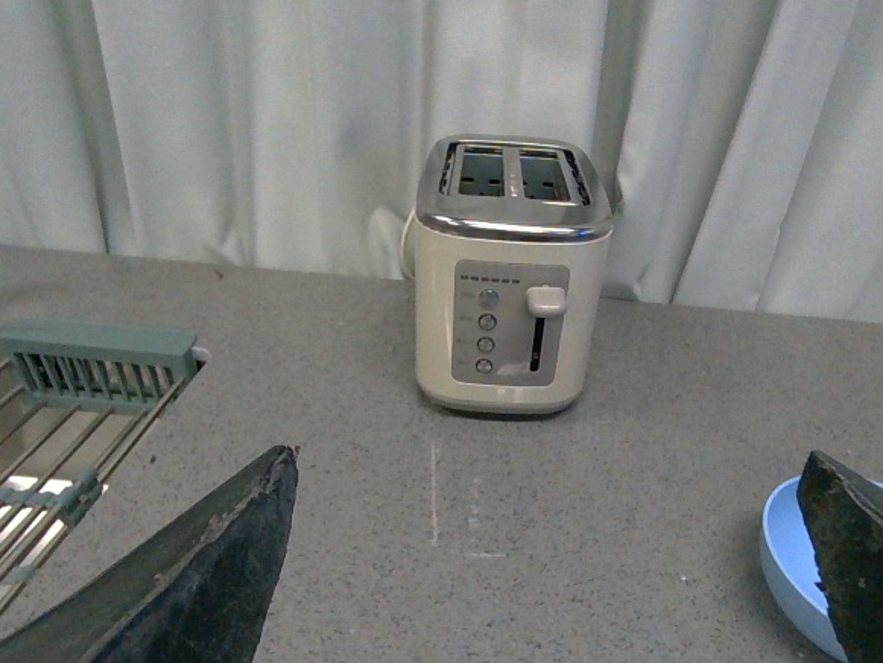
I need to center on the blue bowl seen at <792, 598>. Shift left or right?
right
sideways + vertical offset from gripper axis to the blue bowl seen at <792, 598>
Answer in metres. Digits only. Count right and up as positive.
0.165, -0.223
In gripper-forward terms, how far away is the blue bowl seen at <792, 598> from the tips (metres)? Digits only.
0.149
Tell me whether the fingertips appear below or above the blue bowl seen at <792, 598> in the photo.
above
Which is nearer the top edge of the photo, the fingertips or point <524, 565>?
the fingertips
